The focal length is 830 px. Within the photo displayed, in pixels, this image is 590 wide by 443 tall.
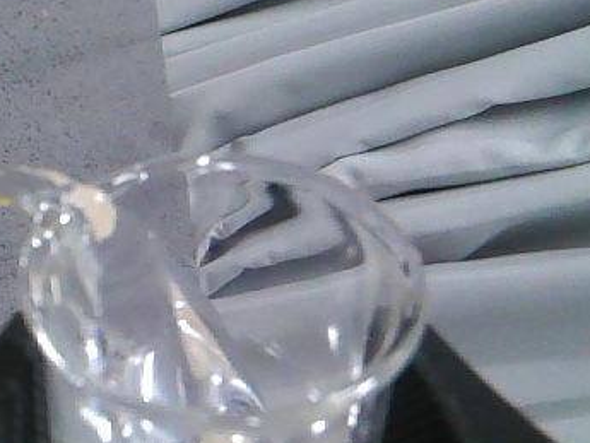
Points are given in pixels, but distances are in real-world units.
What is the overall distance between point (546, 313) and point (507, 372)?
0.058m

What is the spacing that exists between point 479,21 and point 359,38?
88mm

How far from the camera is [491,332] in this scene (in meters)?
0.627

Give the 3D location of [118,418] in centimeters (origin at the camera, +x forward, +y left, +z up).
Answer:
(8.4, 1.7, -1.9)

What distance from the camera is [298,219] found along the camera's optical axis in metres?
0.146

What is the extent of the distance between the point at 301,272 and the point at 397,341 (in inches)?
1.50

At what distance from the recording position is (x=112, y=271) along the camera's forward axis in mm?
119

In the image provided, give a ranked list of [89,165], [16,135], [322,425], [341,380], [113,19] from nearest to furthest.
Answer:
1. [322,425]
2. [341,380]
3. [16,135]
4. [89,165]
5. [113,19]

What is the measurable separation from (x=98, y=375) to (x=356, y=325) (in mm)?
39

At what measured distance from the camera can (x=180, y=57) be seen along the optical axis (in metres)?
0.701

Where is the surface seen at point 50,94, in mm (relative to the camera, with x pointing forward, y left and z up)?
(499, 150, 77)

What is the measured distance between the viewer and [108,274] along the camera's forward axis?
0.119m

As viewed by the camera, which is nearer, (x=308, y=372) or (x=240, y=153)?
(x=308, y=372)

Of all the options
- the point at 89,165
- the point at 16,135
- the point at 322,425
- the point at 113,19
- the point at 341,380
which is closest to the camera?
the point at 322,425

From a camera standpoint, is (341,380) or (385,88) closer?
(341,380)

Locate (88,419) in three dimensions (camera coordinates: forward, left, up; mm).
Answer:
(89, 22, -21)

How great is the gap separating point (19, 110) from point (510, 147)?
1.111 ft

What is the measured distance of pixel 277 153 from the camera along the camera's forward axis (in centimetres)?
66.3

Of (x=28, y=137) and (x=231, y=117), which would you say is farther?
(x=231, y=117)

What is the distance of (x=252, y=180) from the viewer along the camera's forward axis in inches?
5.60

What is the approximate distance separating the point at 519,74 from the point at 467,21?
0.056m

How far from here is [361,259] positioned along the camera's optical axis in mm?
141

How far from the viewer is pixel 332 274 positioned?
0.459 feet
